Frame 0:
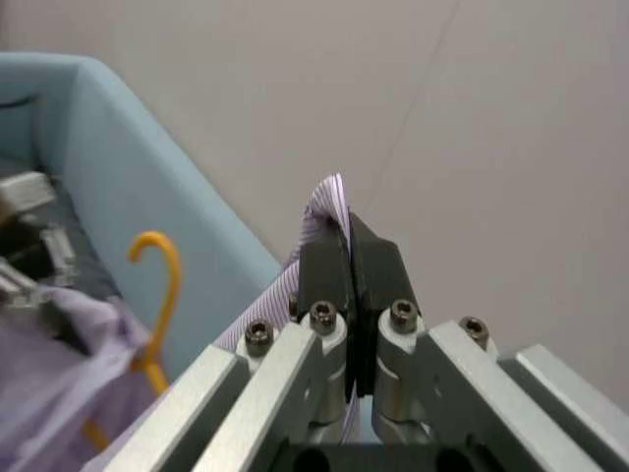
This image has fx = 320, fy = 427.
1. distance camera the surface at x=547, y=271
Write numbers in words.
fifty-five centimetres
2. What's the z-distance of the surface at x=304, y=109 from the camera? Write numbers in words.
seventy-six centimetres
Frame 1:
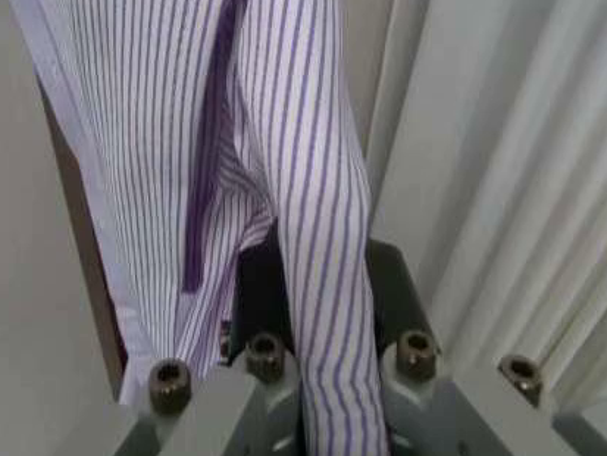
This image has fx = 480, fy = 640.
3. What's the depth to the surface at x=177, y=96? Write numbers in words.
twelve centimetres
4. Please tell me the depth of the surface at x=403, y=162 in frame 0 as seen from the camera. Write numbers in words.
sixty-seven centimetres
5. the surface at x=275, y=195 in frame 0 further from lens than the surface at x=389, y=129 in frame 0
yes
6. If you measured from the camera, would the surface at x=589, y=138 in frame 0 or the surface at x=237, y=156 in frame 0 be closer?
the surface at x=589, y=138 in frame 0
